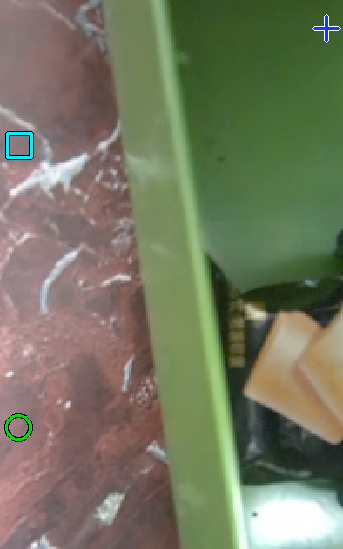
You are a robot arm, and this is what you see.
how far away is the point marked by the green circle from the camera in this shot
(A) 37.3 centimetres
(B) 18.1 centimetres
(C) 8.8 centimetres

C

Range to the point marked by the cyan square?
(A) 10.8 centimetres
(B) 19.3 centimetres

A

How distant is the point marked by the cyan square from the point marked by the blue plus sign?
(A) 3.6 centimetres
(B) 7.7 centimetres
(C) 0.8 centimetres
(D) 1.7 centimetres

B

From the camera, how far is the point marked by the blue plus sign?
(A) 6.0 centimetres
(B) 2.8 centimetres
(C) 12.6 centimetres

C

